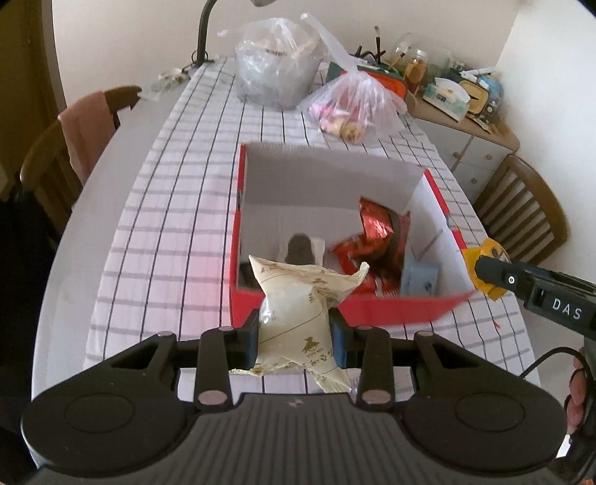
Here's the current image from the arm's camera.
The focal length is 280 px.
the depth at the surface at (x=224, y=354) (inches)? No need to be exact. approx. 3 in
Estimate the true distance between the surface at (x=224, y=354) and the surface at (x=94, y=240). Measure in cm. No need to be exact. approx. 37 cm
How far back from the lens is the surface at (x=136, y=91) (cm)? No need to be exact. approx. 59 cm
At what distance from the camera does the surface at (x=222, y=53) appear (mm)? approx. 764 mm
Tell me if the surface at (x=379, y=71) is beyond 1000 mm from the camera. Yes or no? no
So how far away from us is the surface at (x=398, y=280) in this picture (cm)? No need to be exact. approx. 33 cm
